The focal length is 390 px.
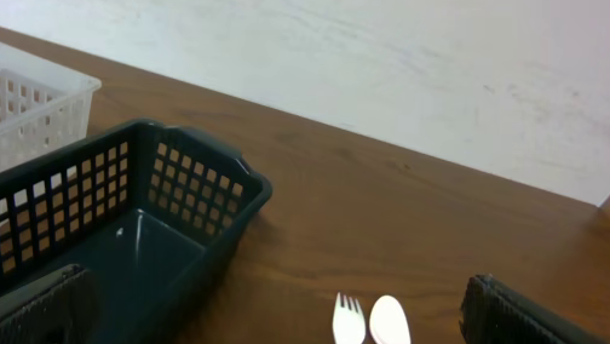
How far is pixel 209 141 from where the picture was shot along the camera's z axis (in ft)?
0.973

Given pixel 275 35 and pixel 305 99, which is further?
pixel 305 99

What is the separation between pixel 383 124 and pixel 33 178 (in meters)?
0.495

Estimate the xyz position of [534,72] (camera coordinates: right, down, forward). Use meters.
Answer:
(0.322, -0.141, 0.570)

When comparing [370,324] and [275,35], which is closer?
[370,324]

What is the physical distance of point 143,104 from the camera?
499mm

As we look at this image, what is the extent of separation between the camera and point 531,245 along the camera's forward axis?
1.693 ft

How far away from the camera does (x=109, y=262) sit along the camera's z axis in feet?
0.945

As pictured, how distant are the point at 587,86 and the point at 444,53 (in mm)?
211

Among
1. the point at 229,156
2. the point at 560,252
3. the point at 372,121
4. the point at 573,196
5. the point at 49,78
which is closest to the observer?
the point at 229,156

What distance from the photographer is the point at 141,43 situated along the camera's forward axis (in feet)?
1.834

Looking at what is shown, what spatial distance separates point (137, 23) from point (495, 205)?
0.576 m

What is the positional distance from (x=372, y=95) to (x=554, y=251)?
1.030 feet

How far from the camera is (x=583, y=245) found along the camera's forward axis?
1.843ft

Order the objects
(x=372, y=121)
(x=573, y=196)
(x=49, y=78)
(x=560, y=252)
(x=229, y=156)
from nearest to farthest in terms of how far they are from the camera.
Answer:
(x=229, y=156) < (x=49, y=78) < (x=560, y=252) < (x=372, y=121) < (x=573, y=196)

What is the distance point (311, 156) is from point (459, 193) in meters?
0.220

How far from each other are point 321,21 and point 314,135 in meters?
0.160

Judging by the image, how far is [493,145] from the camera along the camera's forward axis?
25.10 inches

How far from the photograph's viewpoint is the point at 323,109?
611mm

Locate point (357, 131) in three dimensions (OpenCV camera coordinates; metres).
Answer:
(0.082, -0.065, 0.631)

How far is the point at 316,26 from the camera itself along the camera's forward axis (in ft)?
1.768

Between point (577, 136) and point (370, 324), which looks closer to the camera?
point (370, 324)

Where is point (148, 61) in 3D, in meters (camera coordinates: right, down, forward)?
(-0.239, -0.169, 0.575)
